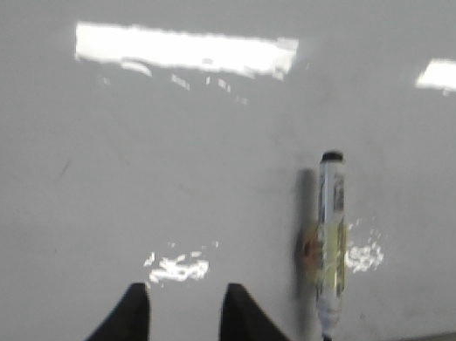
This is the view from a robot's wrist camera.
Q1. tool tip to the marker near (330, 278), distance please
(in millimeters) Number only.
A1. 184

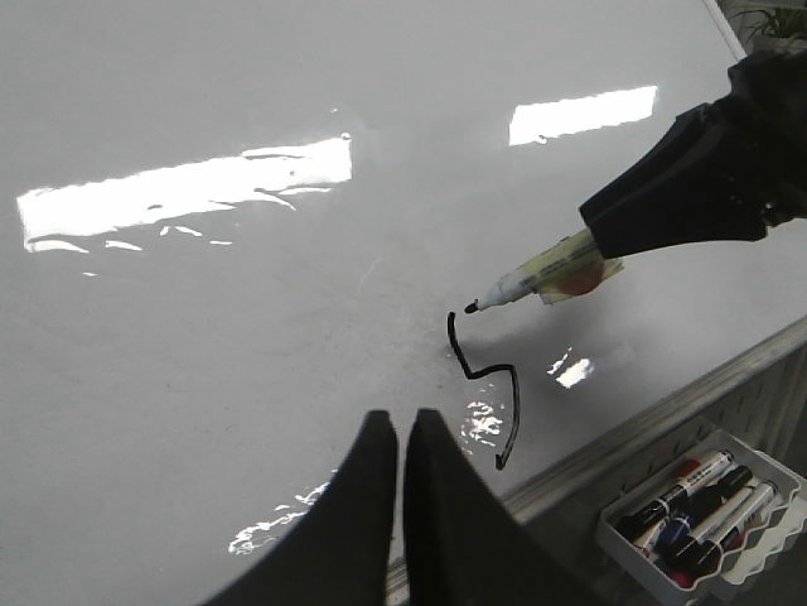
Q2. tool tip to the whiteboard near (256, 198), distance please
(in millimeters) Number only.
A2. 233

